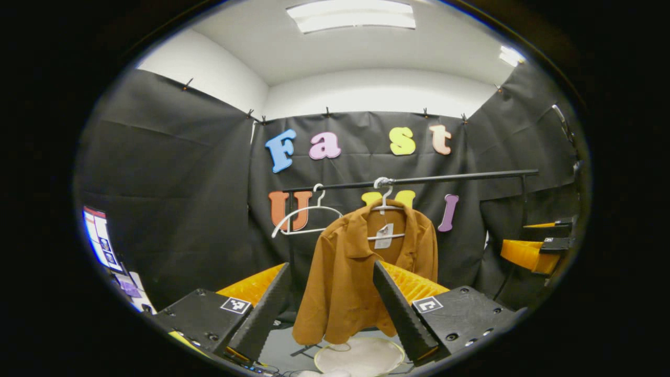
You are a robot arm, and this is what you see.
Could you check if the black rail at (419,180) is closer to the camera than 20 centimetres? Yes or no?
no
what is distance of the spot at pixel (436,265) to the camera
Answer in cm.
It's roughly 40.7 centimetres from the lens.
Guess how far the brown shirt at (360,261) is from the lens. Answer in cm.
That's 40.4 centimetres.
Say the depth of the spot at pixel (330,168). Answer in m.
Looks like 1.038 metres.
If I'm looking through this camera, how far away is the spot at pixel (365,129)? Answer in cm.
It's 105.4 centimetres away.
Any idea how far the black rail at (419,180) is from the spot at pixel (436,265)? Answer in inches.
11.8 inches
